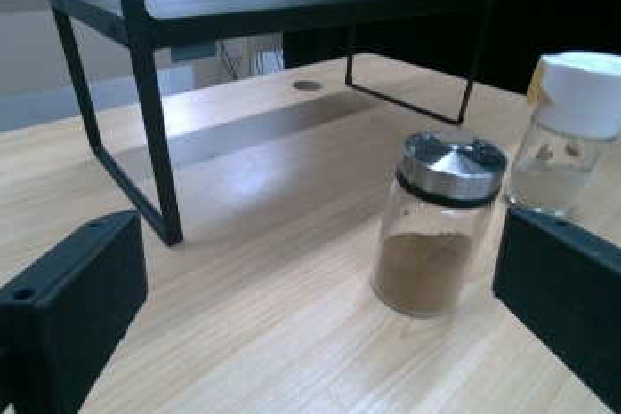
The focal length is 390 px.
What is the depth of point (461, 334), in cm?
25.8
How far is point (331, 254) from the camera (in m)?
0.320
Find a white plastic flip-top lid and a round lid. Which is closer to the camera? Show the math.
White plastic flip-top lid: pixel (588, 84), depth ≈ 28.6 cm
Round lid: pixel (451, 167), depth ≈ 21.3 cm
Compare the depths: 21.3 < 28.6
Closer to the camera: round lid
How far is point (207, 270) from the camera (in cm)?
30.1
